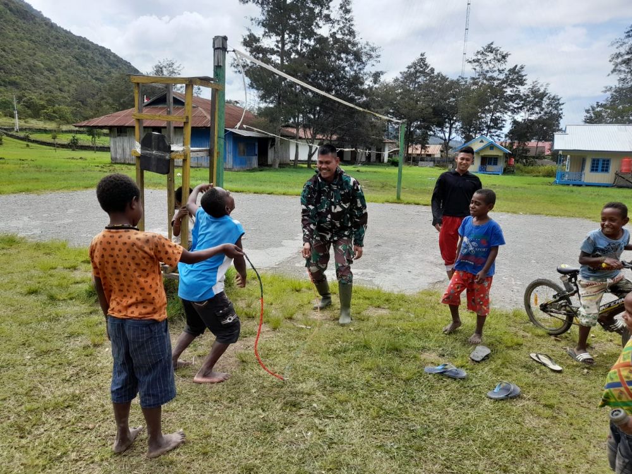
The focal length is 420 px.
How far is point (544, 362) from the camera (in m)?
3.648
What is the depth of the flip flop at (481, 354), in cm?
372.4
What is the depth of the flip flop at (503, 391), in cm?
316.2
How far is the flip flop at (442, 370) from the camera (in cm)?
343.6
